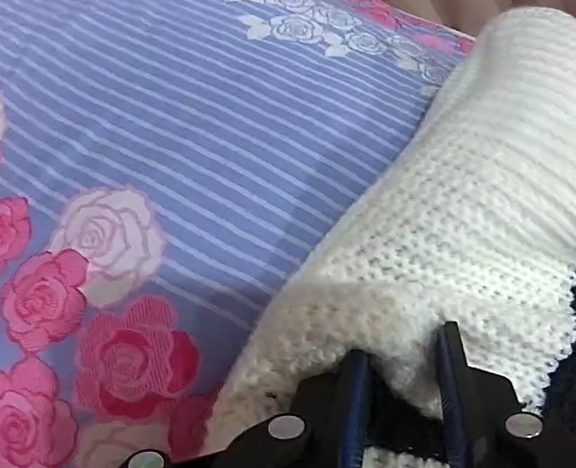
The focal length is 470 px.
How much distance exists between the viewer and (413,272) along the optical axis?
11.5 cm

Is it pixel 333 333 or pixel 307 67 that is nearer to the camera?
pixel 333 333

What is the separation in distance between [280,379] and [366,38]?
0.515 feet

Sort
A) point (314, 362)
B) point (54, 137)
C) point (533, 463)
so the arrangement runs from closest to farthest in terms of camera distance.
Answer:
point (533, 463) → point (314, 362) → point (54, 137)

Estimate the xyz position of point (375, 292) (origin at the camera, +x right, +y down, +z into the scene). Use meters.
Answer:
(0.021, 0.014, 0.110)

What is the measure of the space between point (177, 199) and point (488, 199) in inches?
3.60

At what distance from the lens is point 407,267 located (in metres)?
0.116

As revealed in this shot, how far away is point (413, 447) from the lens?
0.107 metres

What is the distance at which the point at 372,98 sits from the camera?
172 millimetres

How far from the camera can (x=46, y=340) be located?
115mm

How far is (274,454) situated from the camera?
0.240ft

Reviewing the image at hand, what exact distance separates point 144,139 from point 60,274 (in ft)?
0.171

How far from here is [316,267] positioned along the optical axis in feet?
0.387

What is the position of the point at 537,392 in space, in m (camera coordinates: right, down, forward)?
(0.064, 0.043, 0.106)

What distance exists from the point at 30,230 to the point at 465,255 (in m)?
0.129

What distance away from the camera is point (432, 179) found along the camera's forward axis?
0.409 feet

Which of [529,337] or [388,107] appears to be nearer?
[529,337]

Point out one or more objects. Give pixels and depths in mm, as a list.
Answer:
- sweater [479,241]: 119 mm
- floral striped bedsheet [162,105]: 156 mm
